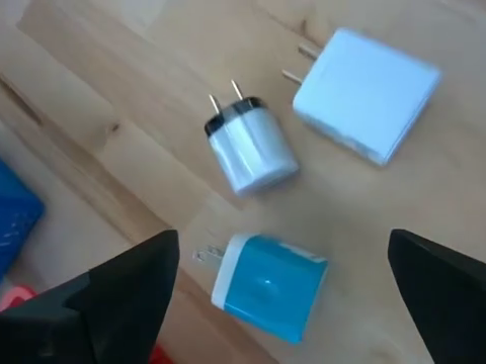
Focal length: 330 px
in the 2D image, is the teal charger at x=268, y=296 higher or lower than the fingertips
lower
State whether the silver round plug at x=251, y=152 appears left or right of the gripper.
left
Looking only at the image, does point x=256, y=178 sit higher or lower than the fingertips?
higher
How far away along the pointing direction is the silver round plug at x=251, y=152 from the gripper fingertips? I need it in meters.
0.031
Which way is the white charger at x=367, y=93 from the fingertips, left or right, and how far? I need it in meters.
right 0.031
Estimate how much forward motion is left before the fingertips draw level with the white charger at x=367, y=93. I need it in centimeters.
2.9
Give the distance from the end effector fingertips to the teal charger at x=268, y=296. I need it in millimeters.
24
